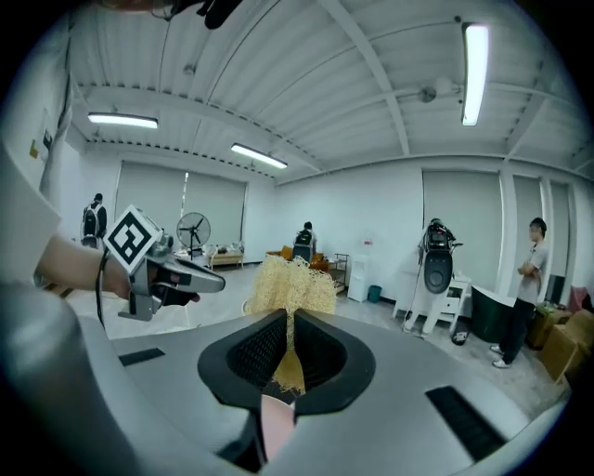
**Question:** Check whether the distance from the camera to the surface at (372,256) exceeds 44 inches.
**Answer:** Yes

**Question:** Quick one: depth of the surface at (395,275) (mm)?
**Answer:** 2140 millimeters

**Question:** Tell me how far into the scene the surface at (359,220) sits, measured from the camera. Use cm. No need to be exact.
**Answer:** 262 centimeters

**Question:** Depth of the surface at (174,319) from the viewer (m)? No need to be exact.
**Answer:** 1.30 meters

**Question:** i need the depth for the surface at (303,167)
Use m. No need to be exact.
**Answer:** 3.34 meters

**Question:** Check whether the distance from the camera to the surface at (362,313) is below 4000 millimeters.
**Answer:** Yes

